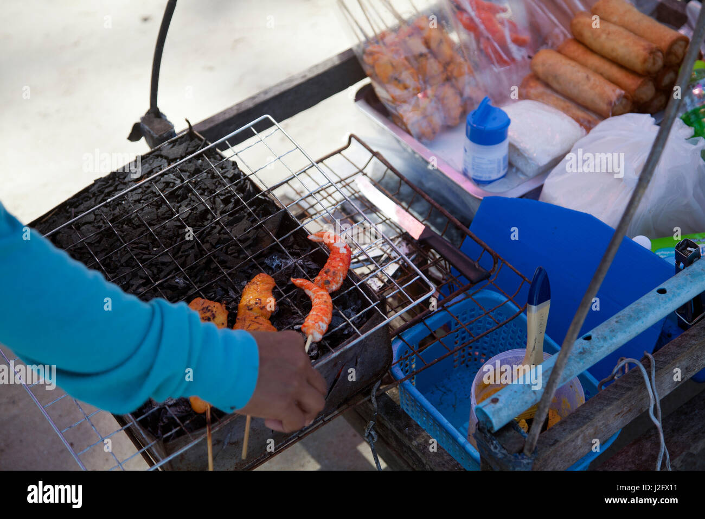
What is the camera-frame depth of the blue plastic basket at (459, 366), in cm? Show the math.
Edge pixels: (477, 291), (477, 470)
Real size across the view ≈ 20.8 cm
Size in the image = 470 − 291 = 179 px
Focal length ≈ 670 px
Distance from the camera = focal length × real size ÷ size in the image = 670 × 20.8 ÷ 179 = 77.9 cm
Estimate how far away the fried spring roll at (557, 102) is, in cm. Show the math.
Edge pixels: (520, 83), (592, 129)
Real size across the view ≈ 12.2 cm
Size in the image = √((592 − 520)² + (129 − 83)²) = 85 px
Distance from the camera = focal length × real size ÷ size in the image = 670 × 12.2 ÷ 85 = 96.2 cm
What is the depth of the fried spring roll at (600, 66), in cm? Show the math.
Edge pixels: (557, 47), (654, 96)
Real size across the view ≈ 15.1 cm
Size in the image = √((654 − 557)² + (96 − 47)²) = 109 px
Distance from the camera = focal length × real size ÷ size in the image = 670 × 15.1 ÷ 109 = 92.8 cm
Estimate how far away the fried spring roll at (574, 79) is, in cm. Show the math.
Edge pixels: (532, 59), (629, 111)
Real size across the view ≈ 15.5 cm
Size in the image = √((629 − 532)² + (111 − 59)²) = 110 px
Distance from the camera = focal length × real size ÷ size in the image = 670 × 15.5 ÷ 110 = 94.4 cm
